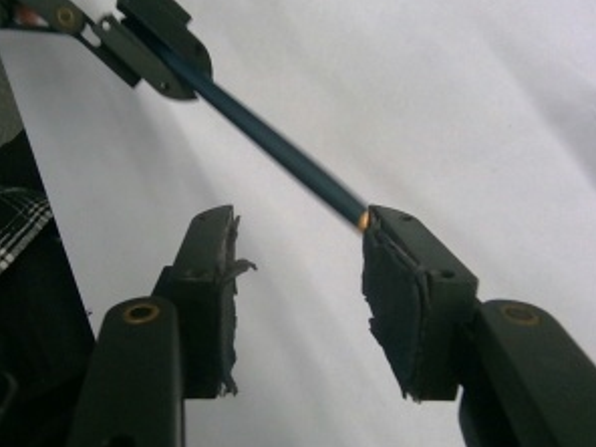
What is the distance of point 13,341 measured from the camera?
0.850ft

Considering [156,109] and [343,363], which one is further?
[156,109]

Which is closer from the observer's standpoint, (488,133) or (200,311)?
(200,311)

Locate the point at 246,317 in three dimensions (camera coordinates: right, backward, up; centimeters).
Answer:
(-2.6, -22.0, -4.7)

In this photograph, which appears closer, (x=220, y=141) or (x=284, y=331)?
(x=284, y=331)

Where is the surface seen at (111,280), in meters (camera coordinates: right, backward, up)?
(-0.100, -0.228, -0.031)

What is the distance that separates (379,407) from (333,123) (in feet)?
0.474

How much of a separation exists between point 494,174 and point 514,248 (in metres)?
0.038

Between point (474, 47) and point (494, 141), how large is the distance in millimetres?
55

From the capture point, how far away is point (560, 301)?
213 mm

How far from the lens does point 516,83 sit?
0.238m

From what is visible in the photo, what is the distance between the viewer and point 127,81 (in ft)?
0.492

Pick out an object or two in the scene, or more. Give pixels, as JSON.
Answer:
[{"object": "pencil", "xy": [278, 141]}]

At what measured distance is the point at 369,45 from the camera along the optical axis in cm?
24.8

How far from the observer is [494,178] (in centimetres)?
22.7

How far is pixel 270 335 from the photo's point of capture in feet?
0.713

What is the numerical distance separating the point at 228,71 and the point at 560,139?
0.178 meters

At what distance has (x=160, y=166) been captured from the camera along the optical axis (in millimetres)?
240
